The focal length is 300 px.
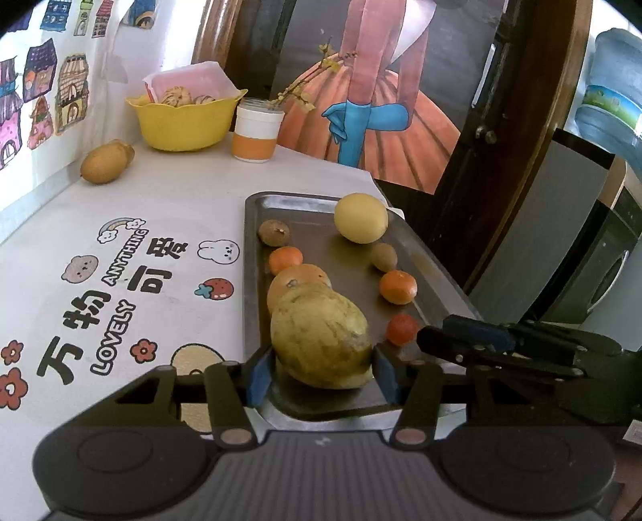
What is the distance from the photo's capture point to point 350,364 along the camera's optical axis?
0.124 m

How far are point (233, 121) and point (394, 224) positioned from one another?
446 millimetres

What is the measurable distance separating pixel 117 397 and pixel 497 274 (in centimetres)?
92.5

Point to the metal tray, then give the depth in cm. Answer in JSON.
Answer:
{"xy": [353, 401], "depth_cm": 17.4}

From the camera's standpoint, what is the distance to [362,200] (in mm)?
308

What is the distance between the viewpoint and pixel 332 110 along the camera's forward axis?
2.449 feet

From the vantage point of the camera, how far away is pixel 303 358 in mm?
122

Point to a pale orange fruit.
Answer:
(297, 281)

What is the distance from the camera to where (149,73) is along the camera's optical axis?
405mm

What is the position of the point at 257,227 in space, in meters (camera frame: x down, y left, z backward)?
(-0.050, 0.066, -0.295)

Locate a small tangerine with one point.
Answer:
(286, 259)

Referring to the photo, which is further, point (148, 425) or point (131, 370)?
point (131, 370)

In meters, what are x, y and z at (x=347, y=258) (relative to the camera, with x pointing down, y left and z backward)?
(-0.019, -0.025, -0.303)

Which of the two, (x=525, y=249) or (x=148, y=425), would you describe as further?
(x=525, y=249)

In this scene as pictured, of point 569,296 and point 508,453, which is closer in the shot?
point 508,453

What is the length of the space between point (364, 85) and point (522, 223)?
1.934ft

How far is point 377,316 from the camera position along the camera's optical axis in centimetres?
24.4

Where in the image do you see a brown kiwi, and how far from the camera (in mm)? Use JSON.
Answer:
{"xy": [274, 233], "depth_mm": 276}

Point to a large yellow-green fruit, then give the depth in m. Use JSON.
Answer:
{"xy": [321, 341], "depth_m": 0.121}

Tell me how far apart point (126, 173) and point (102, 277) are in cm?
24.0

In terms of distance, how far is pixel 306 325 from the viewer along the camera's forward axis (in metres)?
0.124

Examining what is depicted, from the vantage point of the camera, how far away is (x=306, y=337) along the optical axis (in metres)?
0.122
